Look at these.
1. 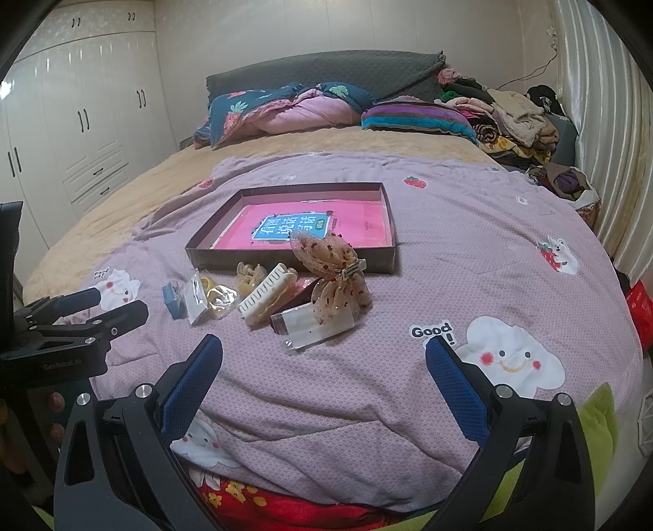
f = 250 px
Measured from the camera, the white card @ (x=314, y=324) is 24.6 cm away.
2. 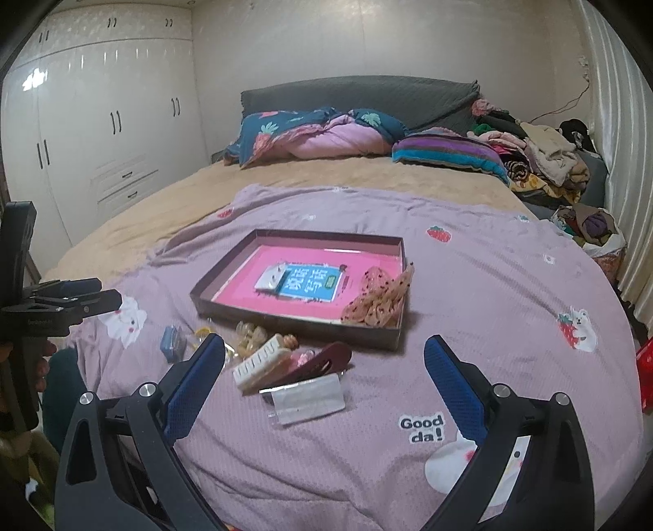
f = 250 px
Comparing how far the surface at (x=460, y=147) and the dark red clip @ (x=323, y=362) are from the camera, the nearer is the dark red clip @ (x=323, y=362).
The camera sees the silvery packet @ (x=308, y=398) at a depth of 22.6 cm.
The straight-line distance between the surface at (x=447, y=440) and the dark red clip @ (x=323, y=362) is 15.7 cm.
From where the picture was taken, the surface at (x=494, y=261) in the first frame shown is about 30.8 cm away.
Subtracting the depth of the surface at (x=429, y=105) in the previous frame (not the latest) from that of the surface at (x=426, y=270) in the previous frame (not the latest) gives -74.4 cm.
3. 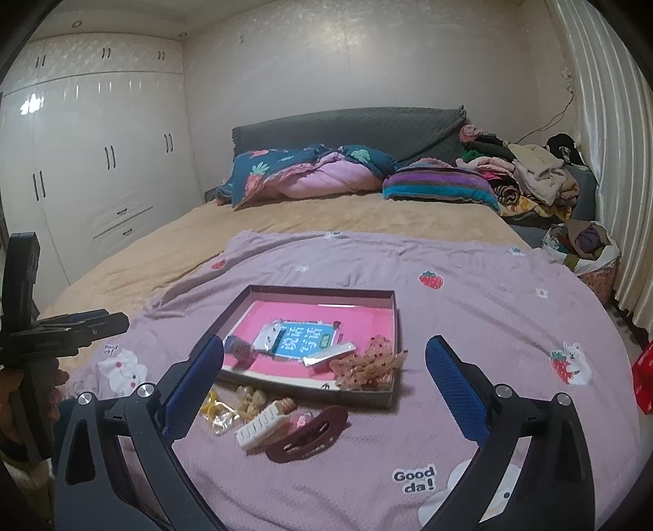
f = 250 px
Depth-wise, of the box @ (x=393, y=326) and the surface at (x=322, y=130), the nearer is the box @ (x=393, y=326).
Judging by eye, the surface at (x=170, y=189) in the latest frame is 228.5 cm from the camera.
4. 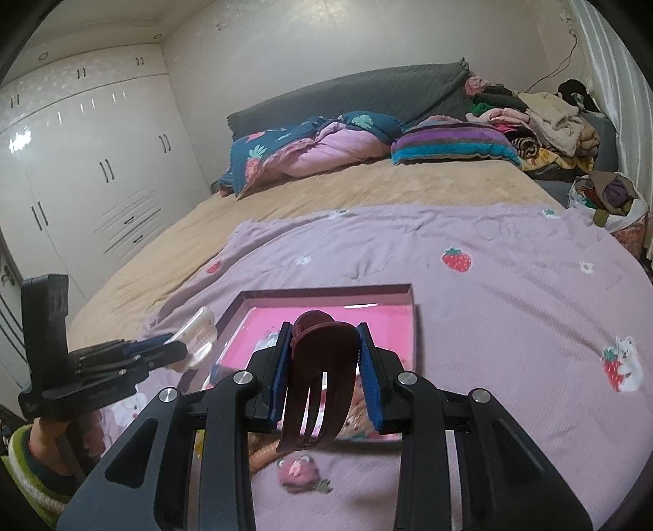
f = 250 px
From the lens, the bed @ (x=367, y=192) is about 82.6 cm away.
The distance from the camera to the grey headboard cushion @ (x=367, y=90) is 158.4 cm.
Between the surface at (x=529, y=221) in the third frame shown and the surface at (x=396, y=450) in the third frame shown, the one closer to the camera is the surface at (x=396, y=450) in the third frame shown.
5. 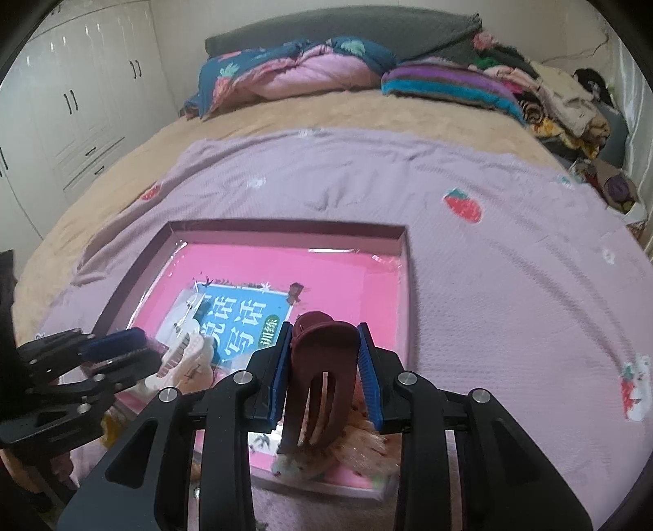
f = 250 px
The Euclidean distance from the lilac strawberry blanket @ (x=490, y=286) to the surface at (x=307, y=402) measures 20.4 cm.
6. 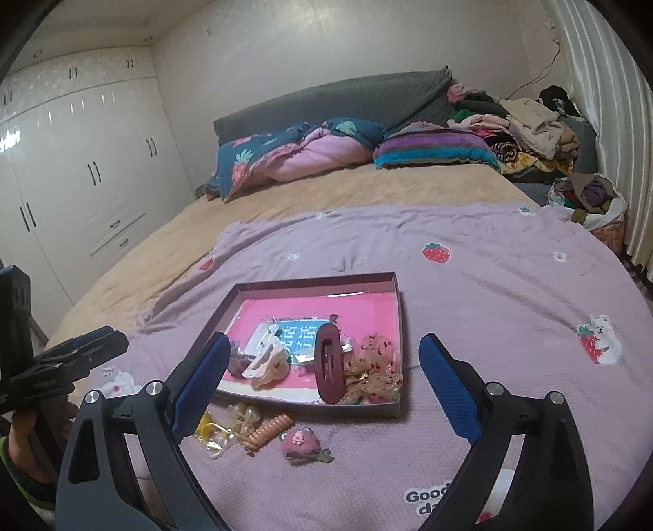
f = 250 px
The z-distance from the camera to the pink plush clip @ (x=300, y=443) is 20.6 cm.
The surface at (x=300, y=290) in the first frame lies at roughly 27.3 cm from the camera.
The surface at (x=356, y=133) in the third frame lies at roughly 190.1 cm from the camera.
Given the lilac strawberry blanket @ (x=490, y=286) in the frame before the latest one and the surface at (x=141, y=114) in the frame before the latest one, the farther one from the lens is the surface at (x=141, y=114) in the frame before the latest one.
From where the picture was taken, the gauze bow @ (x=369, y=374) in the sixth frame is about 26.3 cm away.
